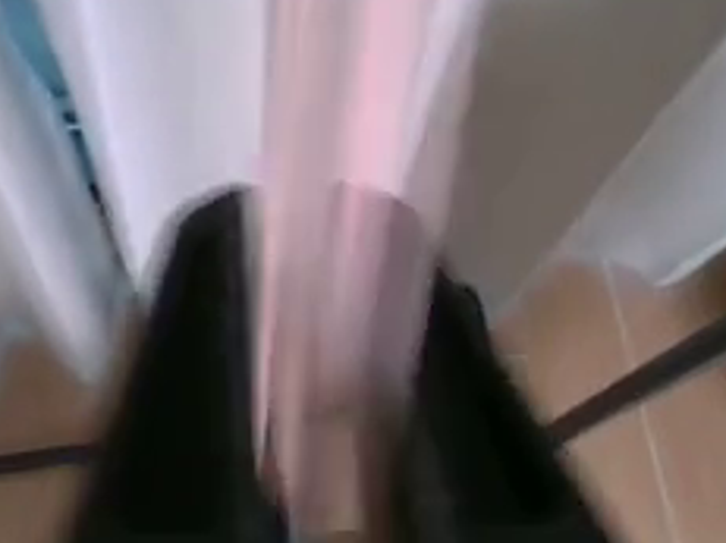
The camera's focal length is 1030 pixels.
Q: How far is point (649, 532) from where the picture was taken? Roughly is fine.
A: 114cm.
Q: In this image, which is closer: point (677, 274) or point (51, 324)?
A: Point (51, 324).
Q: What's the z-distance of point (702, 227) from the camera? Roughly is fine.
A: 104cm.
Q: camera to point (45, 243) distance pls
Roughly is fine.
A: 70cm.
